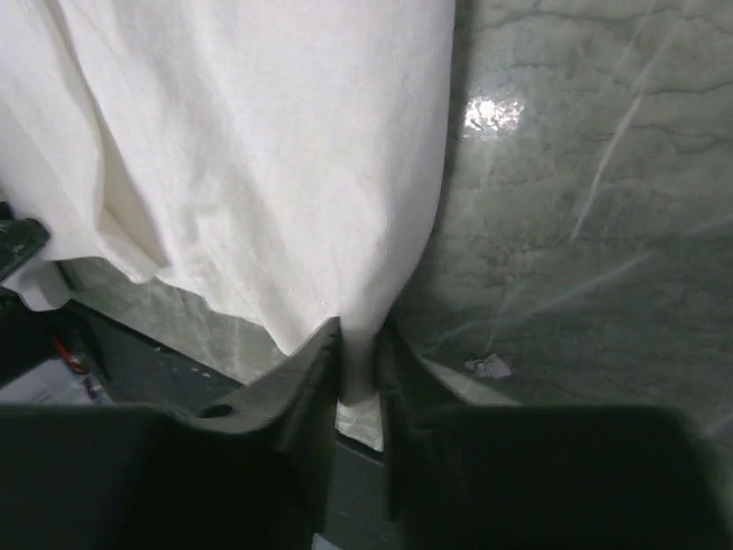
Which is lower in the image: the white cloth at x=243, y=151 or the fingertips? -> the fingertips
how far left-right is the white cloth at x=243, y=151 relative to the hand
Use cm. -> left 3.5
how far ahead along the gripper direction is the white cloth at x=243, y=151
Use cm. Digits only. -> 3.2
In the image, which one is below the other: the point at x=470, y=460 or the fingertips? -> the point at x=470, y=460
